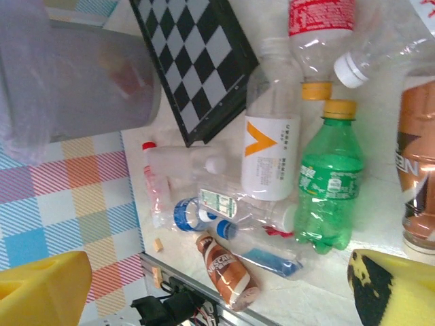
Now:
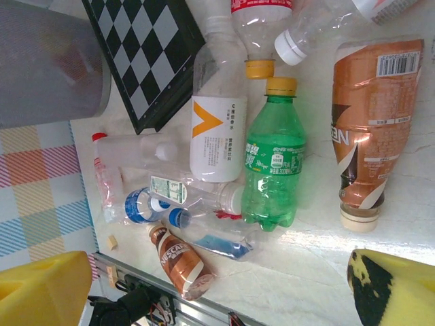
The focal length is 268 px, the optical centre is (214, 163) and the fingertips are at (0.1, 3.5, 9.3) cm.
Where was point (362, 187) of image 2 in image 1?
[431, 219]
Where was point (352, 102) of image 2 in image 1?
[423, 133]
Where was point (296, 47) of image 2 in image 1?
[358, 70]
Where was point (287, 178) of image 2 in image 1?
[344, 202]
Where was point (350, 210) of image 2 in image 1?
[415, 240]
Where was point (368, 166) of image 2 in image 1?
out of view
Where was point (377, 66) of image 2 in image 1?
out of view
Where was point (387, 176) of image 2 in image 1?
out of view
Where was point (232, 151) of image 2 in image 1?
[285, 171]
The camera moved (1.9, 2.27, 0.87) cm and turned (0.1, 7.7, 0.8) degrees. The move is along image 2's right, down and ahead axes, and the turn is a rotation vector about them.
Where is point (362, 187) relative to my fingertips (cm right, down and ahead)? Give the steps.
Same point in image 1: (431, 219)
Lens distortion: small
Corrected for the turn = (431, 219) rotated by (-0.1, -7.7, -0.8) degrees = (378, 212)
Parallax in y = 212 − 187 = 25 px
Pixels from centre = 212 − 163 = 49 px
Depth = (focal length × move down − pixels from centre × move ahead) / parallax = (268 × 2.27 − 49 × 0.87) / 25 = (608.36 − 42.63) / 25 = 565.73 / 25 = 22.6 cm
Right of the camera = (x − centre x) × depth / focal length = (362 − 214) × 22.6 / 268 = 12.5 cm
Down from the camera = (y − centre y) × depth / focal length = (187 − 163) × 22.6 / 268 = 2.0 cm
Offset = (right, down, depth) − fingertips = (12.5, 2.0, 22.6) − (0.1, 3.5, 9.3) = (12.4, -1.5, 13.3) cm
Between the fingers? no
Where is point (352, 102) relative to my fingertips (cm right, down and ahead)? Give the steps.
Same point in image 1: (423, 133)
Lens distortion: small
Corrected for the turn = (423, 133) rotated by (-0.1, -7.7, -0.8) degrees = (370, 134)
Parallax in y = 134 − 102 = 32 px
Pixels from centre = 134 − 163 = -29 px
Depth = (focal length × move down − pixels from centre × move ahead) / parallax = (268 × 2.27 − (-29) × 0.87) / 32 = (608.36 − (-25.23)) / 32 = 633.59 / 32 = 19.8 cm
Right of the camera = (x − centre x) × depth / focal length = (352 − 214) × 19.8 / 268 = 10.2 cm
Down from the camera = (y − centre y) × depth / focal length = (102 − 163) × 19.8 / 268 = -4.5 cm
Offset = (right, down, depth) − fingertips = (10.2, -4.5, 19.8) − (0.1, 3.5, 9.3) = (10.1, -8.0, 10.5) cm
Between the fingers? no
